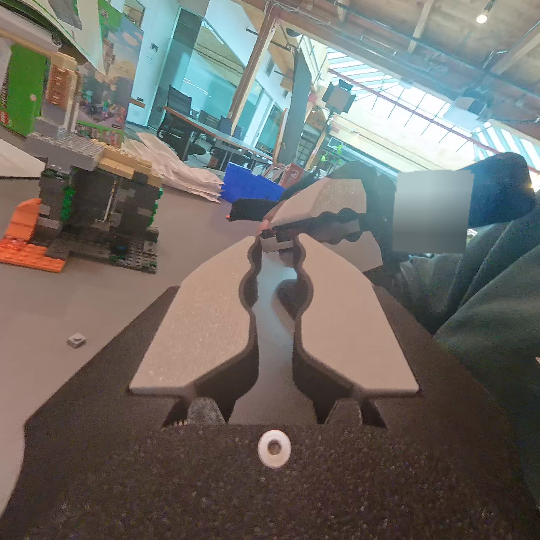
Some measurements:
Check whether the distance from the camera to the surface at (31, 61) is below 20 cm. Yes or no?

no

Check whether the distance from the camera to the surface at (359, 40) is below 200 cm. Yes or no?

no

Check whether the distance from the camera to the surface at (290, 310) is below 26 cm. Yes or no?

no

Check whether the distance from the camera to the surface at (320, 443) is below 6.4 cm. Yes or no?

yes

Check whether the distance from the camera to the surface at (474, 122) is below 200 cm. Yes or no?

no

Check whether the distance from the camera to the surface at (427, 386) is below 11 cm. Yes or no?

yes

